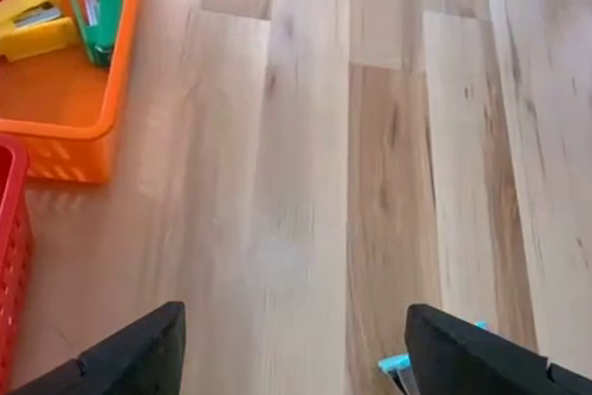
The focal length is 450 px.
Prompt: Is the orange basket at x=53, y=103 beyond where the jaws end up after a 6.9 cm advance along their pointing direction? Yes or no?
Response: yes

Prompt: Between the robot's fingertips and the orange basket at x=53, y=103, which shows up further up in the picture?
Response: the orange basket at x=53, y=103

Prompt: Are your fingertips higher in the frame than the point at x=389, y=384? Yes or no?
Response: yes

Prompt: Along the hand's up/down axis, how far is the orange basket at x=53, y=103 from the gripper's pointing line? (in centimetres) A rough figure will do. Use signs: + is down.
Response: -5

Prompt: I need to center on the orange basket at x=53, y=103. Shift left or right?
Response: left

